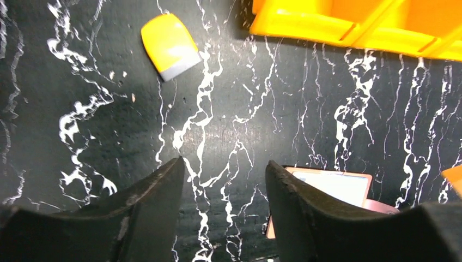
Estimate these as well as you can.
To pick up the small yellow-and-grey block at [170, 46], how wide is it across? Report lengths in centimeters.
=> Roughly 4.3 cm.
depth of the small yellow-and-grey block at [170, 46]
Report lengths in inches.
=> Maybe 8.5 in.
